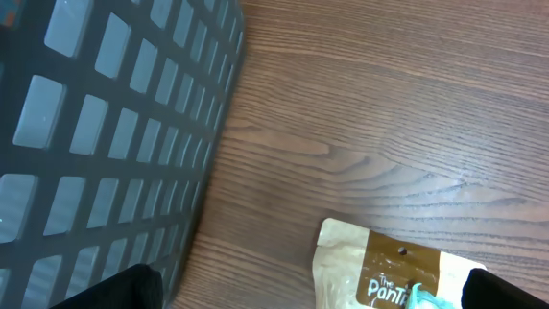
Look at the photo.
gripper advance to level with the brown snack bag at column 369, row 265 (meters)	0.141
sideways alignment to the brown snack bag (meters)	right 0.056
